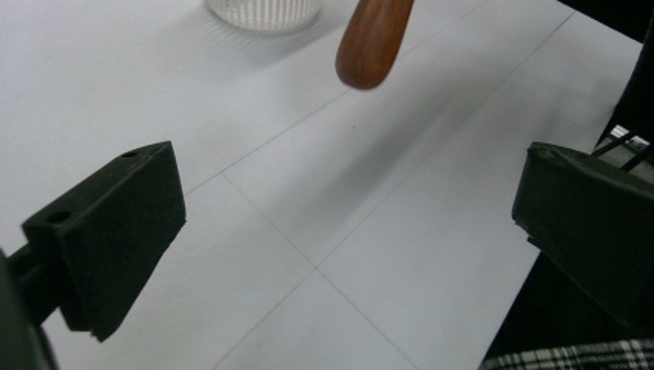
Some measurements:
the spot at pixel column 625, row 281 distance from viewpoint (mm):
63
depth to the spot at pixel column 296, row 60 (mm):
310
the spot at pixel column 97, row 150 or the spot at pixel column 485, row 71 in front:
spot at pixel column 97, row 150
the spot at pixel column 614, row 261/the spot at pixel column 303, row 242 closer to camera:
spot at pixel column 614, row 261
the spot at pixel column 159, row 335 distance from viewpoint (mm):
173
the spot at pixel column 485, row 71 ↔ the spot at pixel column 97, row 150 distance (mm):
369
